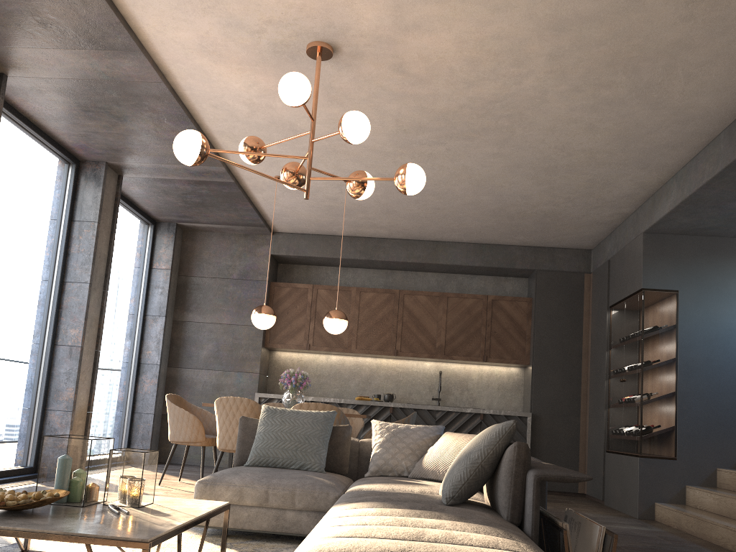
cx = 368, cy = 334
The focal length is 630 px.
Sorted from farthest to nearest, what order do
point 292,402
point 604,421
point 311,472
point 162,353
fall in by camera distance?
point 162,353 > point 604,421 > point 292,402 > point 311,472

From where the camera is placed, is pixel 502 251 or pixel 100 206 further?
pixel 502 251

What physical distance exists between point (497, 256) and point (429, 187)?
2095 mm

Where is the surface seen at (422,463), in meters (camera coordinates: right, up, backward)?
(0.35, -0.82, -4.02)

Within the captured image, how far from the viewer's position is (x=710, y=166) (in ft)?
16.1

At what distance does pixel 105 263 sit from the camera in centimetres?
631

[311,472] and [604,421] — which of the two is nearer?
[311,472]

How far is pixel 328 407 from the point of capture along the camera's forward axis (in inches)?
203

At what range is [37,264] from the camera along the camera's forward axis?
5.62 meters

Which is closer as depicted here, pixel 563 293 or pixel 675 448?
pixel 675 448

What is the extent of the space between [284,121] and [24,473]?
12.4 ft

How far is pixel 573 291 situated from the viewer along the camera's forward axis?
792 cm

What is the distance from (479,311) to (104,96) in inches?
196

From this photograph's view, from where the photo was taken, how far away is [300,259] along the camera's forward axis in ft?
27.5

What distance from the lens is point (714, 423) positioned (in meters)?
5.98

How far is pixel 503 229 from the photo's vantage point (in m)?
7.47

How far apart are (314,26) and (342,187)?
2669 millimetres

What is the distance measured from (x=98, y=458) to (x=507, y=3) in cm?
312

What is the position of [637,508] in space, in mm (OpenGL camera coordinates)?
(2518, -1626, -5922)

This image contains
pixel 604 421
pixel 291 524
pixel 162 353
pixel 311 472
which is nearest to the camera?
pixel 291 524

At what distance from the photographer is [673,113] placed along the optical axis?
4.54 meters

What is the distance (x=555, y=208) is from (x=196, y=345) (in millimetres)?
4649

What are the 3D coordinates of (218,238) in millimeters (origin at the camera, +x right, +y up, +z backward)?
(-1952, 1246, -8308)
